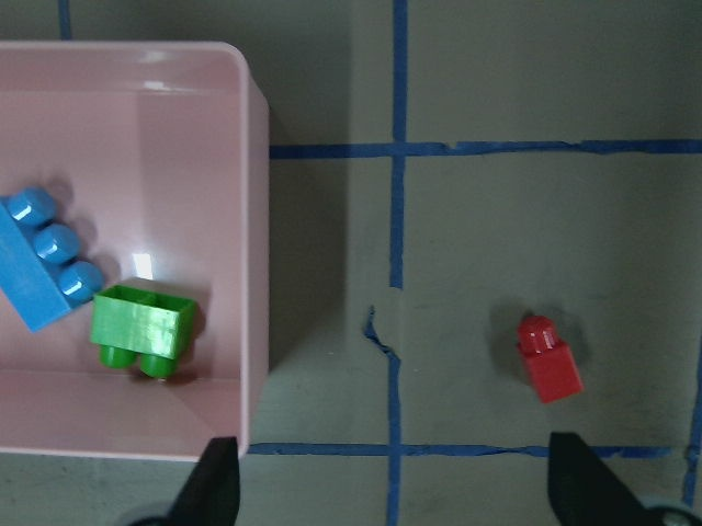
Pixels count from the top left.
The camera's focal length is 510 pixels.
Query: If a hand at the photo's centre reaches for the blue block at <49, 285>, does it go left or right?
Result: Left.
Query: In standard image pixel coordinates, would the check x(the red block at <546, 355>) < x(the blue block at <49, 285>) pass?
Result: No.
